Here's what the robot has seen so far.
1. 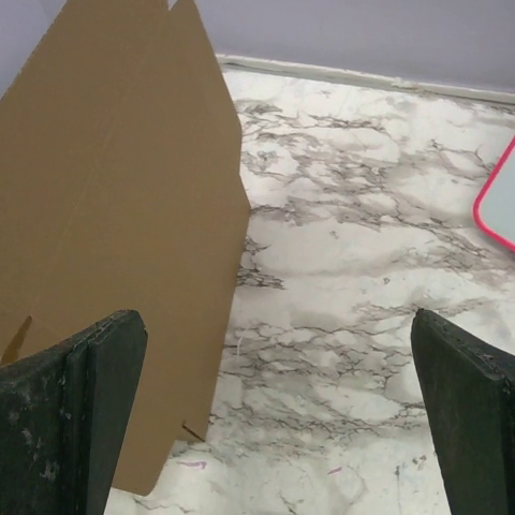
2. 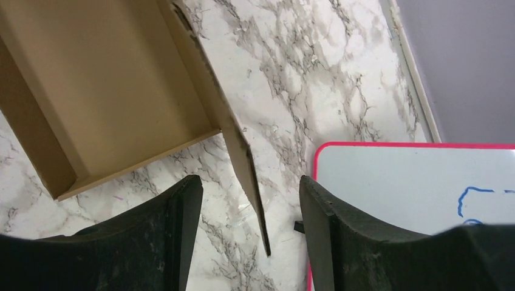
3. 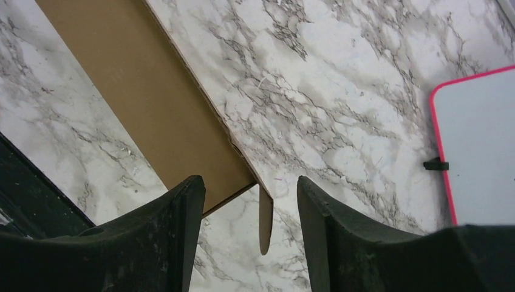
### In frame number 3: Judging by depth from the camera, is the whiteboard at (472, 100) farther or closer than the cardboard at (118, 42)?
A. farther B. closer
A

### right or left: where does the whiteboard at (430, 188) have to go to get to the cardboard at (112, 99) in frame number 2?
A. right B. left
B

